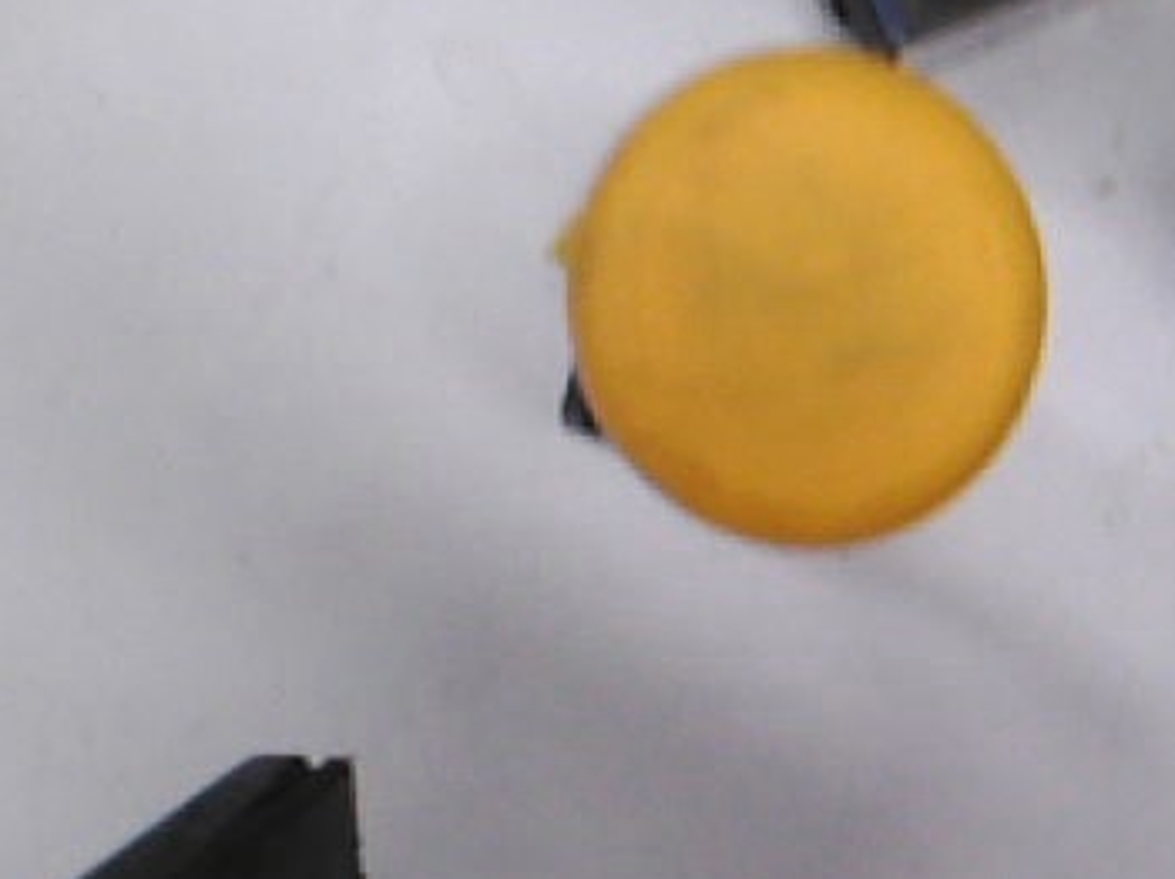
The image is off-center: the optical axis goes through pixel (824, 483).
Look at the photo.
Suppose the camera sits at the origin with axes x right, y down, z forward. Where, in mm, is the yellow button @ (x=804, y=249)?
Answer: [-2, -18, 128]
